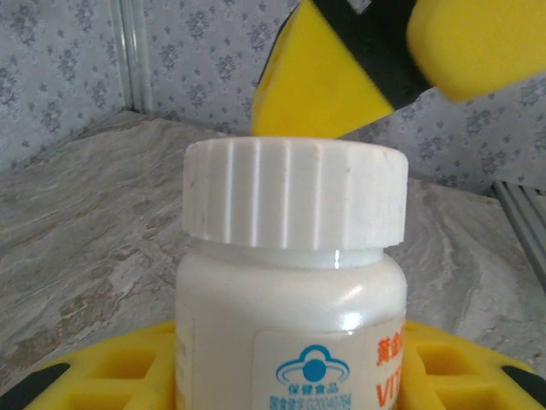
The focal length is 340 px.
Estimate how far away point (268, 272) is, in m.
0.048
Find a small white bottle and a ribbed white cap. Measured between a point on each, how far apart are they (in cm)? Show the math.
Small white bottle: at (291, 292), depth ≈ 4.6 cm
Ribbed white cap: at (304, 194), depth ≈ 4.6 cm
Gap in the image plane ≈ 1.4 cm
Depth gap = 4.6 - 4.6 = 0.0 cm
Total distance = √(gap in the image plane² + depth gap²) = √(1.4² + 0.0²) = 1.4 cm
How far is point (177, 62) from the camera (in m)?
0.647
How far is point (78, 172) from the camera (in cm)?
47.2
